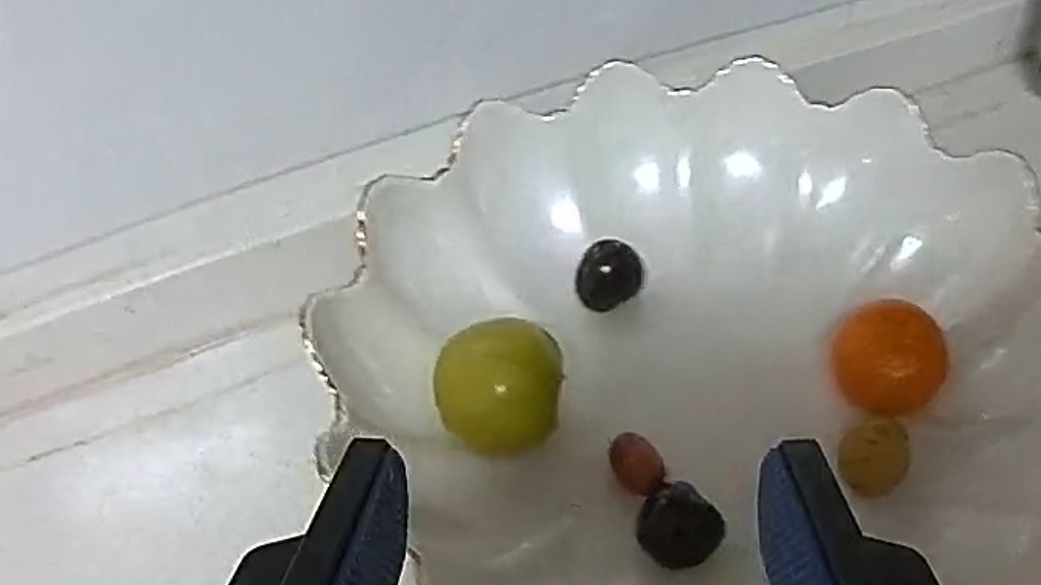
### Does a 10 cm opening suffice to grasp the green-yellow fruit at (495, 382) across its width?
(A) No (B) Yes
(B)

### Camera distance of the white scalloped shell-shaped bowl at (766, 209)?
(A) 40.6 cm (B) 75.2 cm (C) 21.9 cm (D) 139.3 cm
(A)

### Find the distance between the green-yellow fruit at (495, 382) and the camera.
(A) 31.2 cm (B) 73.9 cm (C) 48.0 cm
(A)

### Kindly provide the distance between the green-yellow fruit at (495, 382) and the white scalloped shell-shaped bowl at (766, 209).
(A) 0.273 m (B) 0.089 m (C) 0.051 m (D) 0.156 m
(D)

